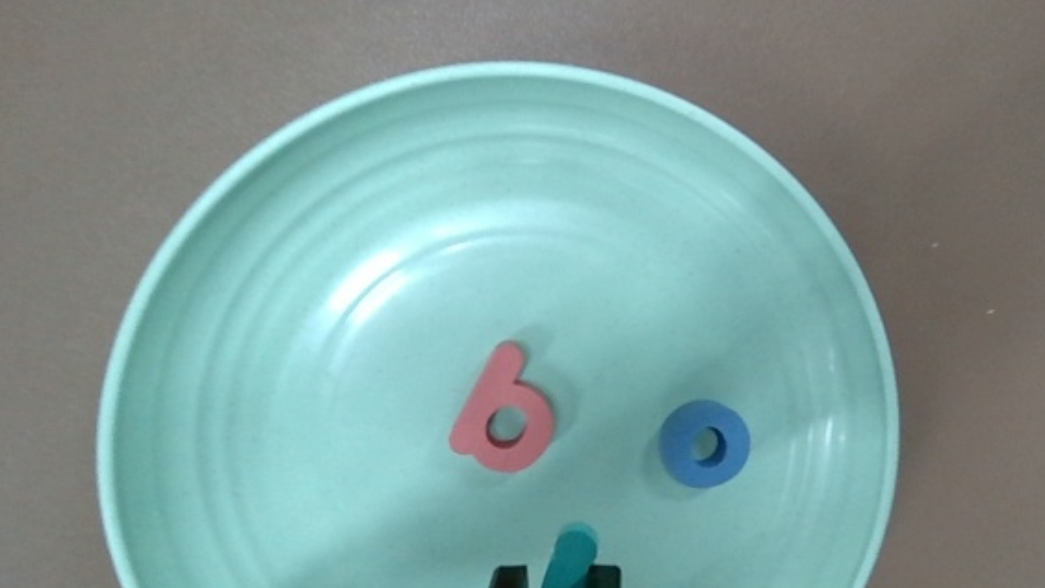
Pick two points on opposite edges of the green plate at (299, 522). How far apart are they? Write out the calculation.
Actual size ≈ 18.9 cm
Opposite edges: (102, 400), (887, 356)
Apparent size = √((887 - 102)² + (400 - 356)²) = 786 px
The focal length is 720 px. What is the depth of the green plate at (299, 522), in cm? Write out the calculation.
Depth = focal length · actual size / apparent size = 720 · 18.9 / 786 = 17.3 cm
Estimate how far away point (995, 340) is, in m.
0.222
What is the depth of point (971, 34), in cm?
20.6
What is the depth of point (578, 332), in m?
0.197
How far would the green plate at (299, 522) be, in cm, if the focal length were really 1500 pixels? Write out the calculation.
Depth = focal length · actual size / apparent size = 1500 · 18.9 / 786 = 36.1 cm
